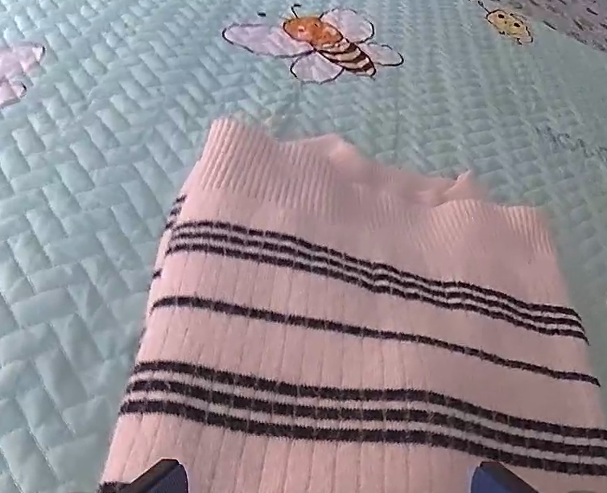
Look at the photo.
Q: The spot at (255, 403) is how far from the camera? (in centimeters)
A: About 20.6 cm.
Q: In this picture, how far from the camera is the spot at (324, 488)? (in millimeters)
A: I'd estimate 180 mm.
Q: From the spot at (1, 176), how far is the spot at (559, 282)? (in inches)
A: Approximately 12.5 in.
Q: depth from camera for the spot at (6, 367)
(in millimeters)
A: The depth is 236 mm.
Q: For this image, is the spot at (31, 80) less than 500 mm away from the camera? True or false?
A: true
